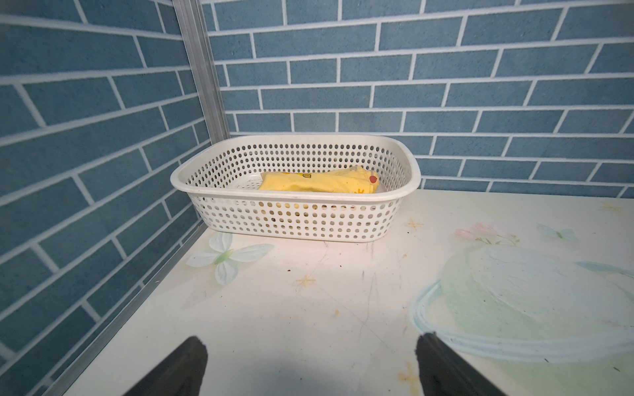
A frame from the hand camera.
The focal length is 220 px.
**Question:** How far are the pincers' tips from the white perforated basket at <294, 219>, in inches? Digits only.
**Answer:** 8.3

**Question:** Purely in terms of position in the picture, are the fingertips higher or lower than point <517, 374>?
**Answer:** higher

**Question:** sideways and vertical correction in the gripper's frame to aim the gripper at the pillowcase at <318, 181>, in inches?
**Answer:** 0.5 to the right, 1.4 down

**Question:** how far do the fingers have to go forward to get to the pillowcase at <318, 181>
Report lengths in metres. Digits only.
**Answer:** 0.274

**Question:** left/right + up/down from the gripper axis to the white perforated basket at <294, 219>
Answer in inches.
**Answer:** 0.9 to the left, 2.4 down

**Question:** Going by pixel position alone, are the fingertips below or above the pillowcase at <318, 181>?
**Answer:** below

